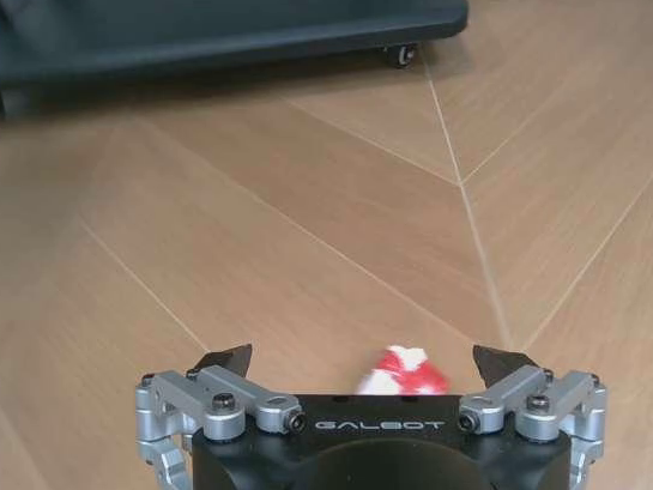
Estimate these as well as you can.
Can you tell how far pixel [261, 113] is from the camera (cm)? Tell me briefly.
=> Relative to the camera, pixel [261, 113] sits at a depth of 55.6 cm.
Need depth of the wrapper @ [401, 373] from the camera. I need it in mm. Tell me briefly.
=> The wrapper @ [401, 373] sits 306 mm from the camera.
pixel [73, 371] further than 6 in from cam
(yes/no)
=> yes
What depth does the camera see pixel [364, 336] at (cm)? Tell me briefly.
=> Pixel [364, 336] sits 35.9 cm from the camera.
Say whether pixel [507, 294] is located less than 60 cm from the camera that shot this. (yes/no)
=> yes
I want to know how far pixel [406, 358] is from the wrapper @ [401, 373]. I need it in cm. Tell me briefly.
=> The distance from pixel [406, 358] to the wrapper @ [401, 373] is 1.1 cm.
